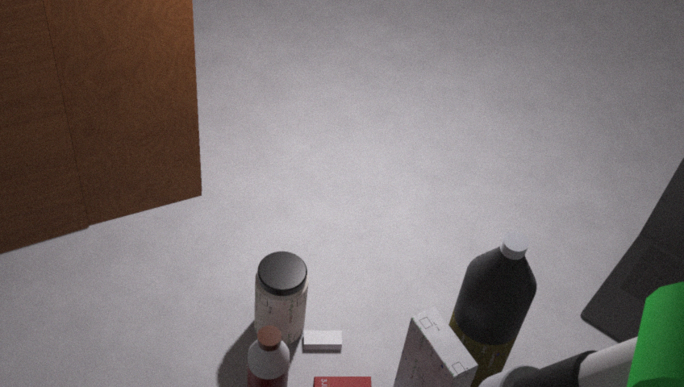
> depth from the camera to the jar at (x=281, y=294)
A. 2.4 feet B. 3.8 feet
B.
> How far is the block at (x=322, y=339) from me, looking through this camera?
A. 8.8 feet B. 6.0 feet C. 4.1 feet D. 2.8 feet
C.
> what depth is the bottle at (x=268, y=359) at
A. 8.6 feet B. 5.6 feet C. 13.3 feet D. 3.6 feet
D.
